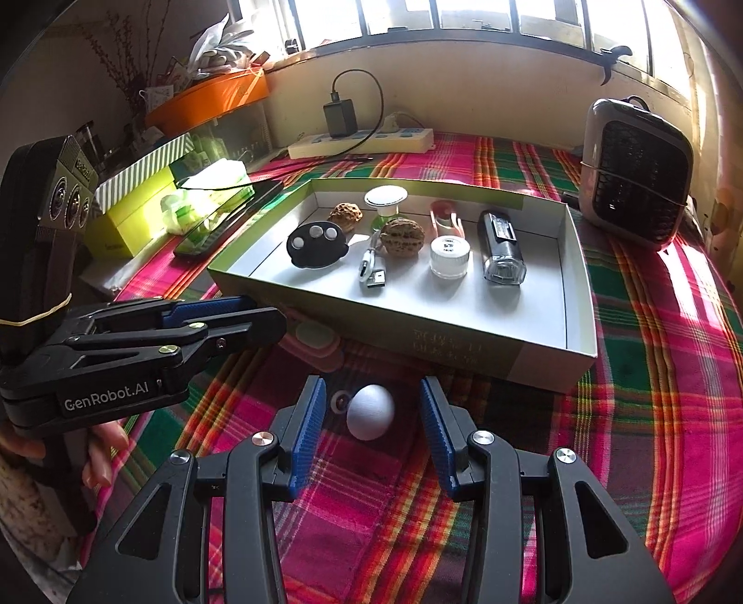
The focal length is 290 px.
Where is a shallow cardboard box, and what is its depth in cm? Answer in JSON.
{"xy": [576, 298], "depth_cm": 13.7}
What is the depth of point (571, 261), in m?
0.155
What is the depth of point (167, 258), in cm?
29.6
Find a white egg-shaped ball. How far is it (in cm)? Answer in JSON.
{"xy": [370, 411], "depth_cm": 11.4}
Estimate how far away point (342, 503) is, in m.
0.107
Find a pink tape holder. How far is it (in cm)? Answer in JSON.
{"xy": [316, 342], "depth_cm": 14.3}
